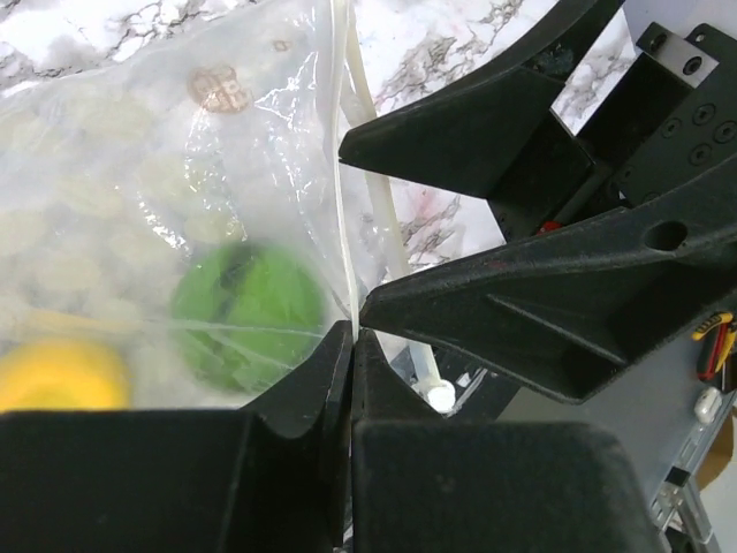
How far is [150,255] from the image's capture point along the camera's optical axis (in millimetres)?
296

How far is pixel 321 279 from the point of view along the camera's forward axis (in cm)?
34.3

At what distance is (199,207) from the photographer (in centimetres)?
31.1

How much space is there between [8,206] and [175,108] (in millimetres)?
118

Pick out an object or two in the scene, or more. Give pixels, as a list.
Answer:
- pale zipper [359, 104]

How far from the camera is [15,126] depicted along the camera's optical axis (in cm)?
26.3

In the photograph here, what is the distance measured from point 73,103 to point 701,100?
0.324 m

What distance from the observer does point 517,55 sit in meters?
0.176

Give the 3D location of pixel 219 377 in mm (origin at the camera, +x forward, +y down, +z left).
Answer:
(315, 67, 107)

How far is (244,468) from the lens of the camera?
38mm

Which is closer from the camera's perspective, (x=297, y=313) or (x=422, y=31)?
(x=297, y=313)

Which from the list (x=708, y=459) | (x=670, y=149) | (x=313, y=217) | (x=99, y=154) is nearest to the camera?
(x=670, y=149)

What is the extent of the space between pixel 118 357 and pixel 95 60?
190 millimetres

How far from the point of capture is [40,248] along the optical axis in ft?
0.879

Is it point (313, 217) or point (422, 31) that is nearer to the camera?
point (313, 217)

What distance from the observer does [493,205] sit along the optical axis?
214 mm

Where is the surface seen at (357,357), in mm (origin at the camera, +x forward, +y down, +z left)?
(111, 19, 3)

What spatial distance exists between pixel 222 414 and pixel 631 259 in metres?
0.105
